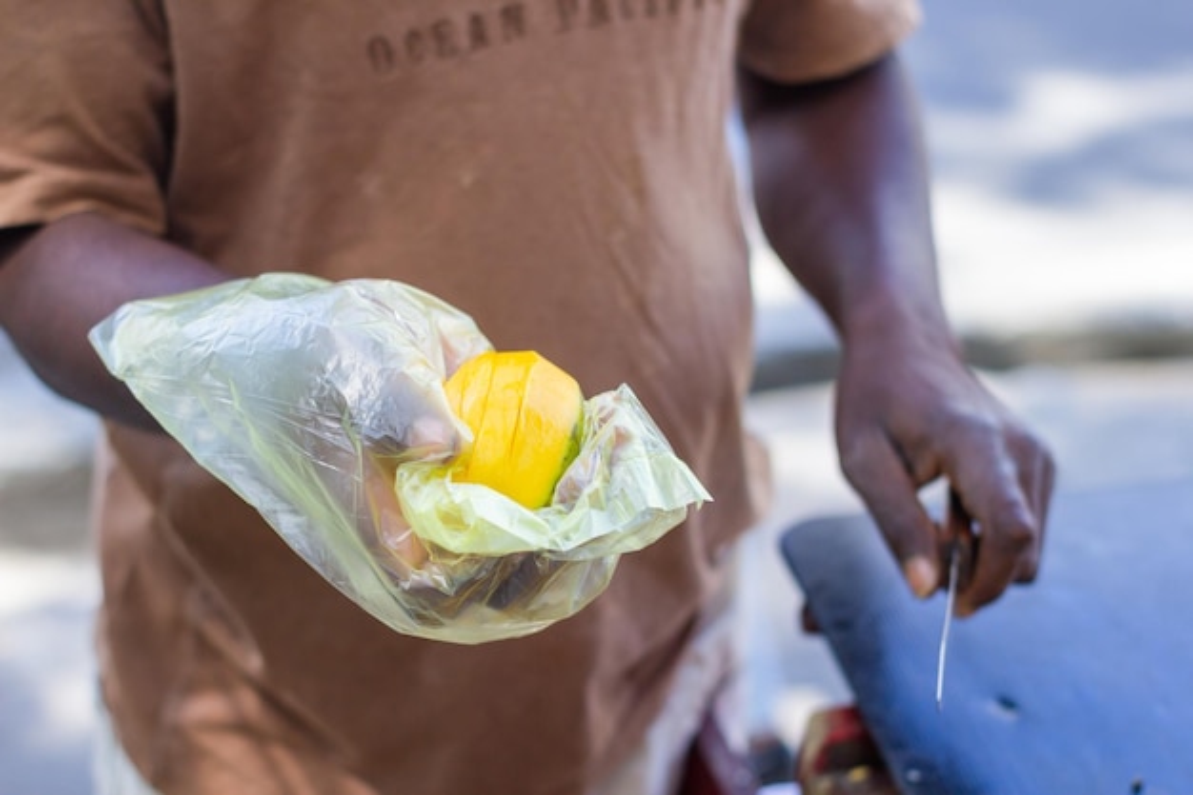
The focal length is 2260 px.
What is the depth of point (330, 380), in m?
1.084
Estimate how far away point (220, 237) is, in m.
1.315
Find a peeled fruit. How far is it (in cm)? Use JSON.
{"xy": [517, 424], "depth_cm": 107.4}
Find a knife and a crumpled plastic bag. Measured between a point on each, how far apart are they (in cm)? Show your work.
Knife: at (946, 624), depth ≈ 133.5 cm
Crumpled plastic bag: at (384, 450), depth ≈ 107.1 cm
Difference across the image ≈ 32.5 cm
Depth difference = 133.5 − 107.1 = 26.4 cm
Distance = √(difference across the image² + depth difference²) = √(32.5² + 26.4²) = 41.9 cm
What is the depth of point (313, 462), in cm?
108.6
